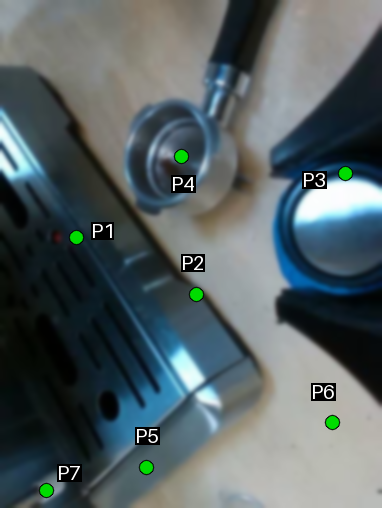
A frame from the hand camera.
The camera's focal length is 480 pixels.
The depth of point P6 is 27.8 cm.
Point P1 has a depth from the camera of 31.5 cm.
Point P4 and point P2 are 8.8 cm apart.
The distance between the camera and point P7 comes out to 28.2 cm.
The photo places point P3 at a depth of 8.6 cm.
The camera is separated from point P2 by 30.8 cm.
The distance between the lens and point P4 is 28.1 cm.
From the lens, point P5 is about 28.8 cm away.
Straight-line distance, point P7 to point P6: 17.0 cm.
